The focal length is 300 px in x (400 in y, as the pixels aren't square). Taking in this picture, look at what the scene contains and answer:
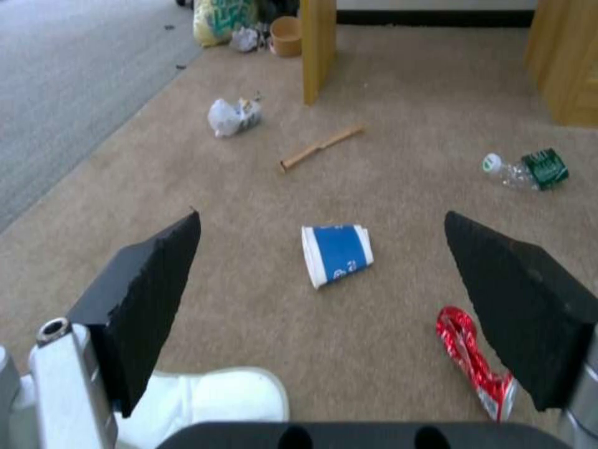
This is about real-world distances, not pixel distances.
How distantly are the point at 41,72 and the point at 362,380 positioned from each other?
1634mm

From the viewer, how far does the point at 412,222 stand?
1.933 feet

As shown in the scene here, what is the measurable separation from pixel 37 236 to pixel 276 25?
94.5 centimetres

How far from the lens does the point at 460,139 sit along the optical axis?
0.75 m

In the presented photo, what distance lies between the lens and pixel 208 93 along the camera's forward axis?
102.9 centimetres

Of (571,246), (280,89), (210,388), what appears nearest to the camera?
(210,388)

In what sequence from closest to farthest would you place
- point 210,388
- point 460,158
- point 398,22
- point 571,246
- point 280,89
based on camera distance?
point 210,388
point 571,246
point 460,158
point 280,89
point 398,22

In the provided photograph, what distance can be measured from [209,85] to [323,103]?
42.9 centimetres

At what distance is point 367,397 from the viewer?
0.40 metres

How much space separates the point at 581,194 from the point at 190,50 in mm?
1383

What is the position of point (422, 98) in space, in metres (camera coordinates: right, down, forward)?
(0.366, -0.279, 0.895)

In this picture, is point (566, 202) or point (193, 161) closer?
point (566, 202)

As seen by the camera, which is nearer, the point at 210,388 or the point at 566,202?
the point at 210,388

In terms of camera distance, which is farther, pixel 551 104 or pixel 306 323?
pixel 551 104

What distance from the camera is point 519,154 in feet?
2.27

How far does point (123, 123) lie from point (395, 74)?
898 mm

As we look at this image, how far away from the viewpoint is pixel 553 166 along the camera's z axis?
60.8cm

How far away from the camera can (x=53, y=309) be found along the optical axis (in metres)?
0.53

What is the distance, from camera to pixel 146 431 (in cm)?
37.8

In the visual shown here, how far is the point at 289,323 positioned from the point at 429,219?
0.32 m

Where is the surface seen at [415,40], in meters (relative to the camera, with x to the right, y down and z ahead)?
(0.456, -0.538, 1.180)

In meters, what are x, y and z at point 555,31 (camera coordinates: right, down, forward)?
(0.698, -0.390, 0.811)

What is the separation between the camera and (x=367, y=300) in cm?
49.3
